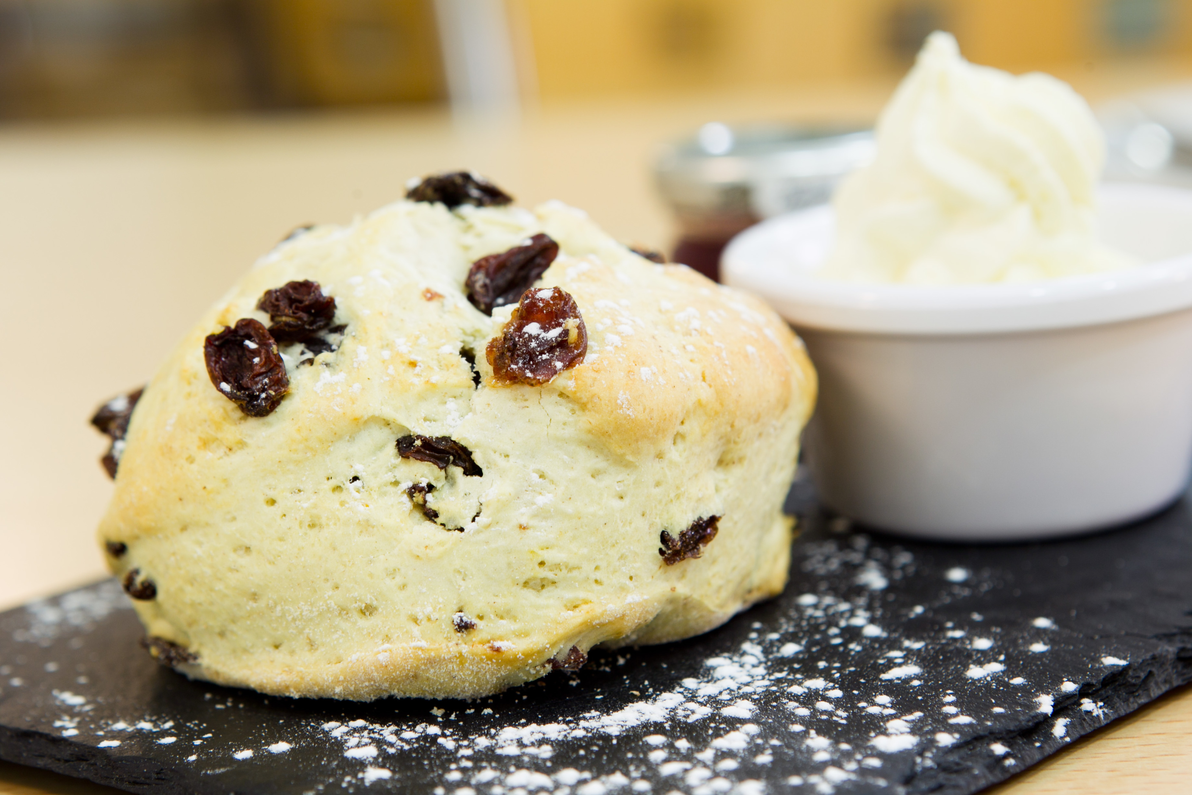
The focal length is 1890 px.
### Estimate the camera's range to the raisin seen at (459, 191).
1) 9 inches
2) 5 inches
3) 3 inches
4) 1 inch
1

### Which lies at a shorter distance from the camera: the whipped cream swirl or the scone seen at (453, 454)?
1) the scone
2) the whipped cream swirl
1

### Let me know whether the dried raisin on scone seen at (539, 339) is farther from the camera than 20 inches.
1) Yes
2) No
2

### the camera and the surface at (730, 341) more than 5 inches apart?
1) No
2) Yes
2

